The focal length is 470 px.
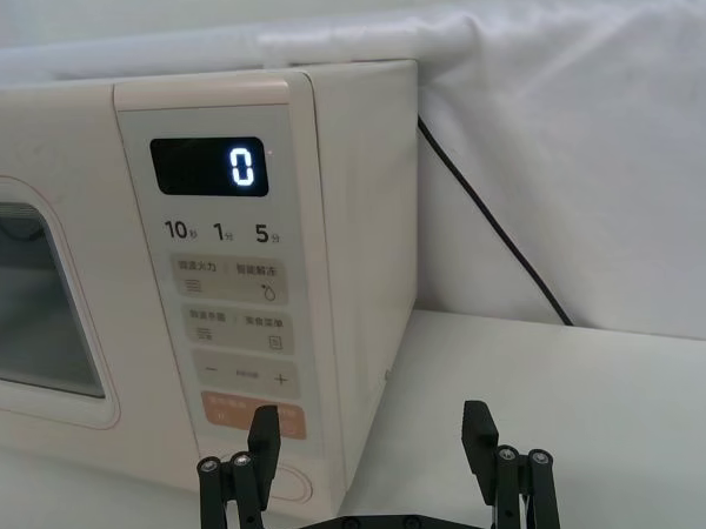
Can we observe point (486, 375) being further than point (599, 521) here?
Yes

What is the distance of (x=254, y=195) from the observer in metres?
0.190

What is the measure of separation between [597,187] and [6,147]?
0.424 meters

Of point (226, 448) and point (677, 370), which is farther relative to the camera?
point (677, 370)

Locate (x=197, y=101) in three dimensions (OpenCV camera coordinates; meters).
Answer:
(-0.061, -0.064, 0.180)

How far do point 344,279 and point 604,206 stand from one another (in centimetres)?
29.3

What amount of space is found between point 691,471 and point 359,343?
0.236 m

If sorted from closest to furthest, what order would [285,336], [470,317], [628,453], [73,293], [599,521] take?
[285,336] → [73,293] → [599,521] → [628,453] → [470,317]

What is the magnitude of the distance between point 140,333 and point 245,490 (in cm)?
13.0

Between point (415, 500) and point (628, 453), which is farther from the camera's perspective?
point (628, 453)

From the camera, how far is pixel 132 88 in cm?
18.9

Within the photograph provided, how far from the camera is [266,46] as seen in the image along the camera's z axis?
1.457 ft

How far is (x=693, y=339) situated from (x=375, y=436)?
325 mm

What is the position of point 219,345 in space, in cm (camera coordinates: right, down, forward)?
(-6.6, 4.0, 22.9)

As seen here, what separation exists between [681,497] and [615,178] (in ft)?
0.816

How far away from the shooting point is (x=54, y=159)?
0.696 feet

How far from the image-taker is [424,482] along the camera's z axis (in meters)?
0.305

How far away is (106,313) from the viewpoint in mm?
244

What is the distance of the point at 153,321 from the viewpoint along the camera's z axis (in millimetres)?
236

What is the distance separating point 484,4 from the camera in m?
0.383

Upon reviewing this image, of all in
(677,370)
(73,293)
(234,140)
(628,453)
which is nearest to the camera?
(234,140)

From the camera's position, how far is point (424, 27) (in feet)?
1.296

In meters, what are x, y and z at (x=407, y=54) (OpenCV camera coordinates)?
(0.048, -0.186, 0.409)
